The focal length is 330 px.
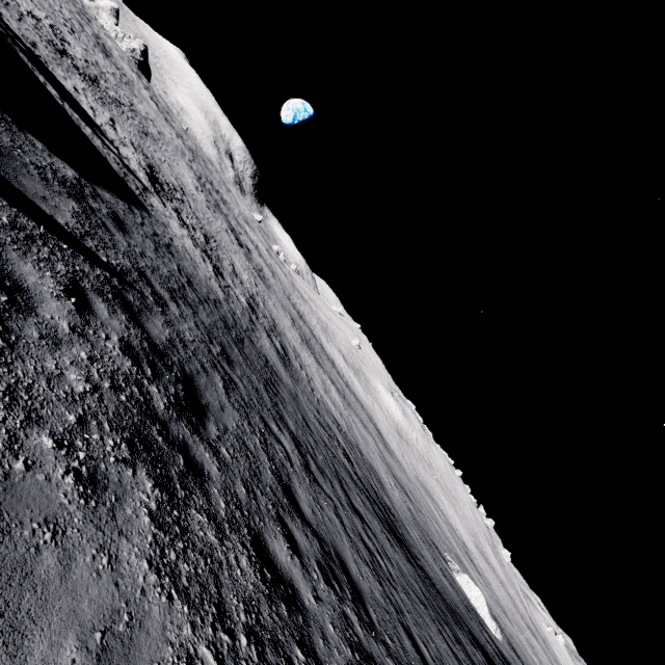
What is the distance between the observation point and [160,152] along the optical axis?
101ft

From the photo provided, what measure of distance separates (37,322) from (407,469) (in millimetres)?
60036

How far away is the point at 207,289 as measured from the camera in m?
14.2

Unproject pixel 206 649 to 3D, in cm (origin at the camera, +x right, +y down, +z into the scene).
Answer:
(-84, 210, 220)

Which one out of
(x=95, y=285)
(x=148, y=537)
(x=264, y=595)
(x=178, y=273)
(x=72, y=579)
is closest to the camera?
(x=72, y=579)

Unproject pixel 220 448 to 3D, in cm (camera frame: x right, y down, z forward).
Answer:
(-154, 159, 457)

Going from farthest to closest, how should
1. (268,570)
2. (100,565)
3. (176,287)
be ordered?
1. (176,287)
2. (268,570)
3. (100,565)

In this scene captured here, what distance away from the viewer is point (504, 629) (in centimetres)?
3862

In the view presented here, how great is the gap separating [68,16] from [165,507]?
162ft

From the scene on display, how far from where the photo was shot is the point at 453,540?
1999 inches

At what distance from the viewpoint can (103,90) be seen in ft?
80.3

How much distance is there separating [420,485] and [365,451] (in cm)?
3454

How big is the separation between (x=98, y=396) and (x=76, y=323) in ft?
3.30

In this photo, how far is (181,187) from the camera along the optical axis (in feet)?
94.6

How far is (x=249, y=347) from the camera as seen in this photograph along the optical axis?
543 inches

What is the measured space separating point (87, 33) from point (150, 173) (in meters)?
32.0

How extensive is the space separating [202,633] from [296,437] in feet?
25.1

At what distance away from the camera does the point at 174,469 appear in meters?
3.26

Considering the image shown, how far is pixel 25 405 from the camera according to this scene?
7.32 feet

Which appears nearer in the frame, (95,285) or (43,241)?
(43,241)

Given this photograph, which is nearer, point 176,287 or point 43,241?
point 43,241

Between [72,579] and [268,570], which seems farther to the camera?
[268,570]

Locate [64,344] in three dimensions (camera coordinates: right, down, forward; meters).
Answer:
(-2.46, 0.11, 3.06)
